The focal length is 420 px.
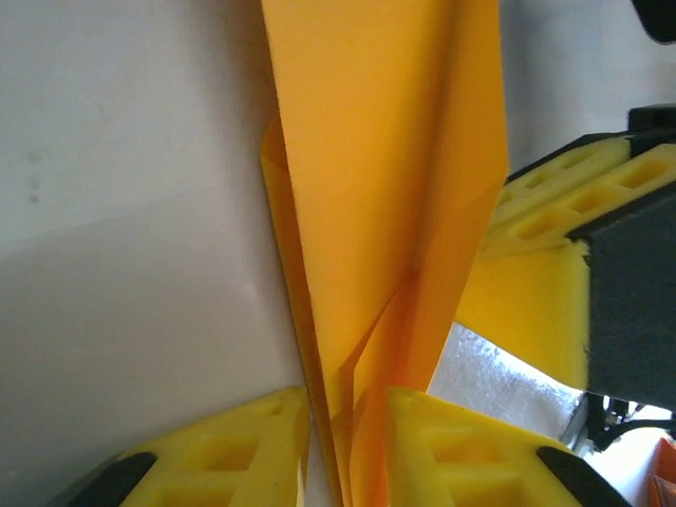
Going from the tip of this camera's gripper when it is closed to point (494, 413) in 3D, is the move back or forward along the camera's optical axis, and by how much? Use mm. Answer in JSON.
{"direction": "forward", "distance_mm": 83}

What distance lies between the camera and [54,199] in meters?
0.06

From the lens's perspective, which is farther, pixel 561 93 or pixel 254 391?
pixel 561 93

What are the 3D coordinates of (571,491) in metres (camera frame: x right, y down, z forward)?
(0.030, 0.031, 0.054)

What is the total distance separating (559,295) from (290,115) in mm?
66

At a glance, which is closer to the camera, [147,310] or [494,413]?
[147,310]

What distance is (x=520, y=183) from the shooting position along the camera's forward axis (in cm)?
12.7

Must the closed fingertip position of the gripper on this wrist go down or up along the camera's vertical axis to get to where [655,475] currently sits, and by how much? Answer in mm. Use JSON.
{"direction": "down", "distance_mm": 288}

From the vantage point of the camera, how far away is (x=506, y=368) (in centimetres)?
17.7

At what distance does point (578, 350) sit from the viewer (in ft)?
0.29

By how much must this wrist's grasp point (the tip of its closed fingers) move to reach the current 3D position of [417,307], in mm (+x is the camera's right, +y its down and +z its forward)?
(19, -20, 16)

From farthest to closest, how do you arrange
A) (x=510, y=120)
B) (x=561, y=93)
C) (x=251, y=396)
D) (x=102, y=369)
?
(x=561, y=93)
(x=510, y=120)
(x=251, y=396)
(x=102, y=369)

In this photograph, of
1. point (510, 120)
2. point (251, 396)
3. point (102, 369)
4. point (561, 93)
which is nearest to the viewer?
point (102, 369)

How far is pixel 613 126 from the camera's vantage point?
0.22m

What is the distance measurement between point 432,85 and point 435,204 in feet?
0.10

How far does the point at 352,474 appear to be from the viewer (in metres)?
0.11

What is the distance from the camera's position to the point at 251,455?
0.237 feet

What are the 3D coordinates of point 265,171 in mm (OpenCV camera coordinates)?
(-14, -15, 78)

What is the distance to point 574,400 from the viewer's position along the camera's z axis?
10.28 inches

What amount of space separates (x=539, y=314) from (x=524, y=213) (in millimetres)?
30

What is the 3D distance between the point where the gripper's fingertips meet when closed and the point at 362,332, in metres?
0.02

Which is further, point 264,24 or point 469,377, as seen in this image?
point 469,377

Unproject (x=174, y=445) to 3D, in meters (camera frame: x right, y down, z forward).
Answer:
(-0.026, 0.031, 0.066)

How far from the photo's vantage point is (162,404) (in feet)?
0.24

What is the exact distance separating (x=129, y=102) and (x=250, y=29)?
1.00 inches

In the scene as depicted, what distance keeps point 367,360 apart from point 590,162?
0.08 metres

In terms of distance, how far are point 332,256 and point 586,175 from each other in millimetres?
74
